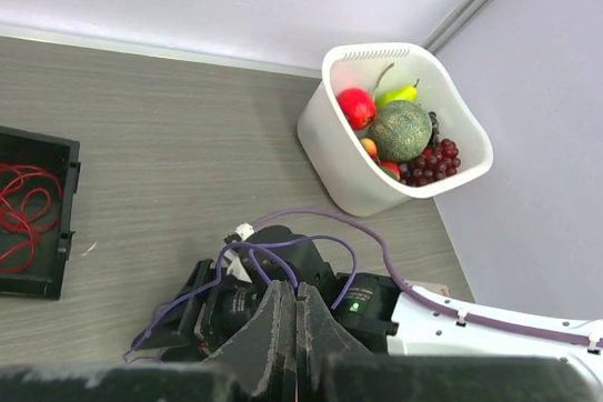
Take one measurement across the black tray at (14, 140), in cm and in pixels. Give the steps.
Actual size ≈ 18.1 cm
Edge pixels: (4, 293), (15, 128)
Size in the image = √((15 - 4)² + (293 - 128)²) = 165 px
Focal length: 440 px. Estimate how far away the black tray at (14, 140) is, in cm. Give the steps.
Distance from the camera = focal length × actual size / size in the image = 440 × 18.1 / 165 = 48.3 cm
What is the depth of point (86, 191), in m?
0.569
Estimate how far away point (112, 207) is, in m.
0.579
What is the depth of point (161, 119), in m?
0.671
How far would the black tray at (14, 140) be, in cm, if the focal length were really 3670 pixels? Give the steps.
Distance from the camera = focal length × actual size / size in the image = 3670 × 18.1 / 165 = 402.6 cm
